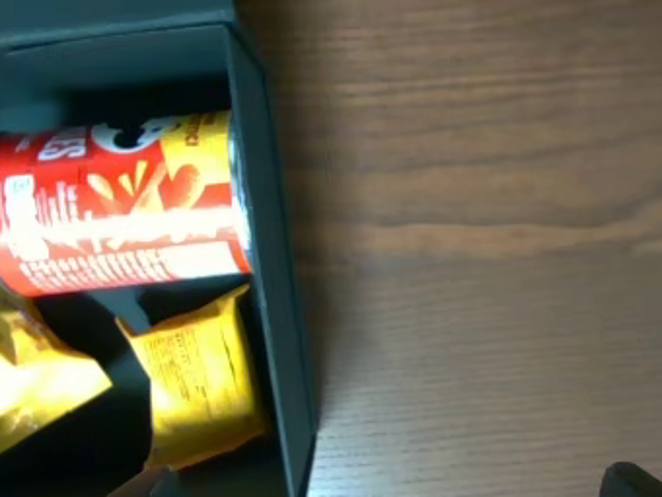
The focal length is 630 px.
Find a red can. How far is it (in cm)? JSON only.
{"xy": [104, 203], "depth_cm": 23.1}
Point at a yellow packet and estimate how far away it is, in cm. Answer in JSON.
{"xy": [26, 379], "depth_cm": 26.8}
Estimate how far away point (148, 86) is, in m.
0.284
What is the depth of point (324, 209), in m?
0.304
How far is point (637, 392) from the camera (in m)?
0.321
